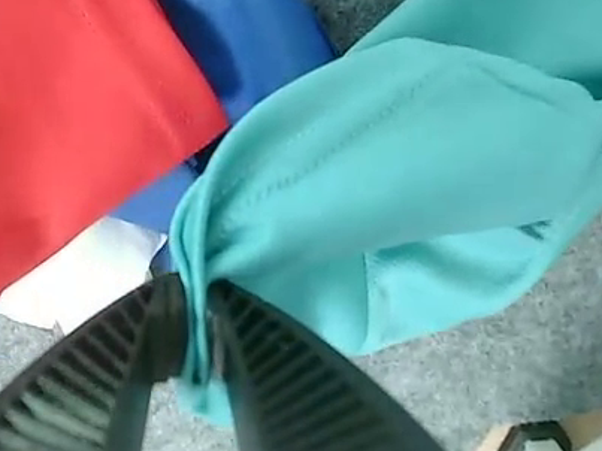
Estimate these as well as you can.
In this picture, how far from the camera is the blue shirt at (220, 26)? (in centimeters)
17.6 centimeters

Range to pixel (339, 206)? (in centimeters)
14.7 centimeters

depth of pixel (166, 288)
(in centimeters)
12.7 centimeters

Hey, which is nearer the camera, pixel (551, 381) or pixel (498, 5)?
Pixel (498, 5)

What's the distance from my viewpoint to pixel (48, 417)? (in centimeters)
9.0 centimeters

Please give distance of pixel (402, 381) from the blue shirt at (220, 26). (in centimeters)
14.5 centimeters

